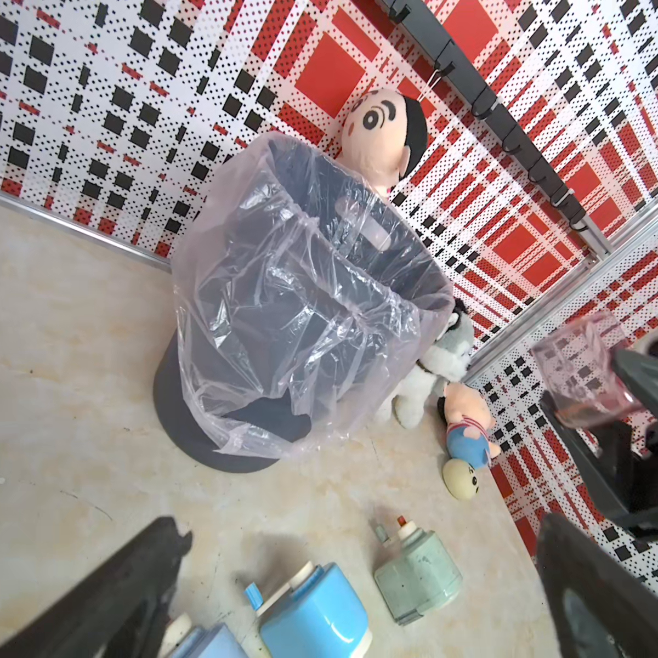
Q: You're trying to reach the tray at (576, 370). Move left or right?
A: Right
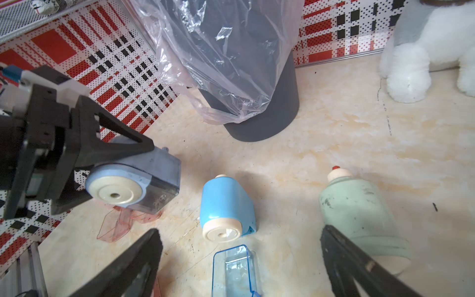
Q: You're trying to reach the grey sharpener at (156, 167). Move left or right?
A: Left
